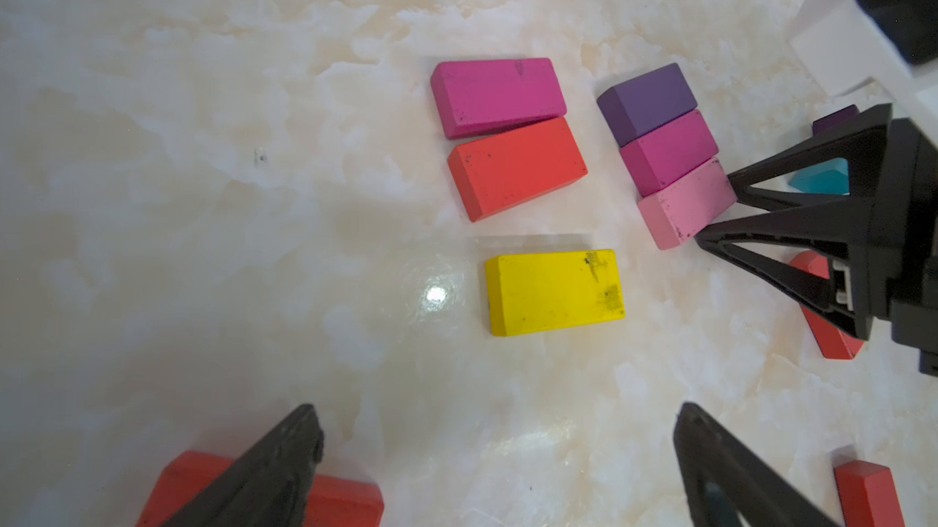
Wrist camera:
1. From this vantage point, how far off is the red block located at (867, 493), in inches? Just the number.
7.9
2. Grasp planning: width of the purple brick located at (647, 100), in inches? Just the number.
1.1
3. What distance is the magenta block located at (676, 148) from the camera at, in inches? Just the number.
8.0
